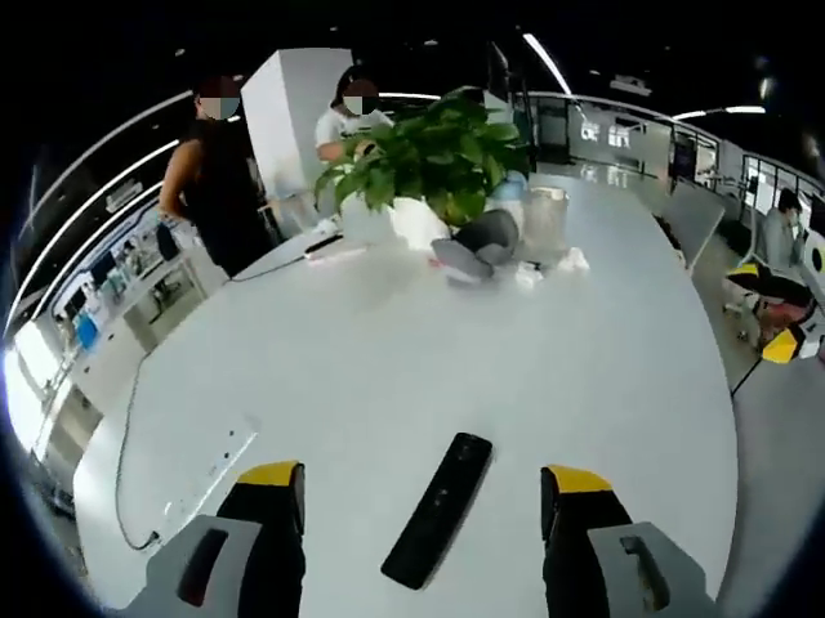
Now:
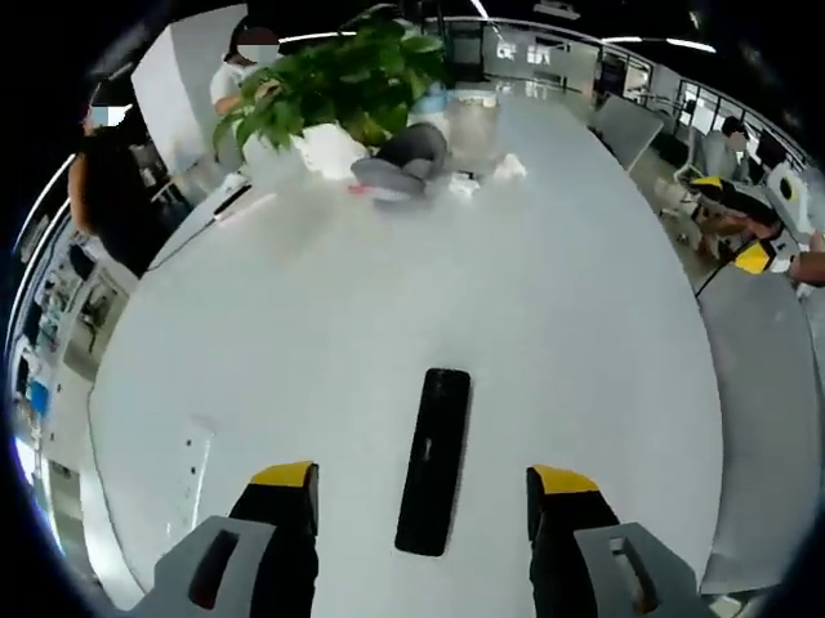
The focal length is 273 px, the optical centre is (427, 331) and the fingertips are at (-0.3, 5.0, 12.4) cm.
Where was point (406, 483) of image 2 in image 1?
[410, 520]
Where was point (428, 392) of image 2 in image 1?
[453, 451]
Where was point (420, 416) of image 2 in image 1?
[441, 469]
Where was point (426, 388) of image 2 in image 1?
[452, 447]
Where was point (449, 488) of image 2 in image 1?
[446, 533]
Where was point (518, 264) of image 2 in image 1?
[562, 354]
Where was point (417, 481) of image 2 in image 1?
[420, 520]
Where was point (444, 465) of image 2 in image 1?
[448, 512]
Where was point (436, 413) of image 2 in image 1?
[455, 470]
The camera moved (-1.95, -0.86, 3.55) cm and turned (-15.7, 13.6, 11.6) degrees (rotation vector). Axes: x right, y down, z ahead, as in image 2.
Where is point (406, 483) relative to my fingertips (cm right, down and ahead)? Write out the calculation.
Match in image 1: (410, 520)
Lens distortion: too large to triangulate
Estimated depth ≈ 17.9 cm
Right of the camera ≈ -1.5 cm
Down from the camera ≈ 11.2 cm
From the fingertips = (right, down, depth) − fingertips = (-1.5, 11.2, 17.9) − (-0.3, 5.0, 12.4) = (-1.2, 6.2, 5.5) cm
Between the fingers? no
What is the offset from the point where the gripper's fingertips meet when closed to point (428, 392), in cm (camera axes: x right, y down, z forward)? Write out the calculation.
Match in image 1: (453, 451)
Lens distortion: too large to triangulate
Estimated depth ≈ 21.3 cm
Right of the camera = (x − centre x) × depth ÷ focal length = (428 − 427) × 21.3 ÷ 273 = 0.1 cm
Down from the camera = (y − centre y) × depth ÷ focal length = (392 − 331) × 21.3 ÷ 273 = 4.8 cm
From the fingertips = (right, down, depth) − fingertips = (0.1, 4.8, 21.3) − (-0.3, 5.0, 12.4) = (0.4, -0.2, 8.9) cm
Between the fingers? no
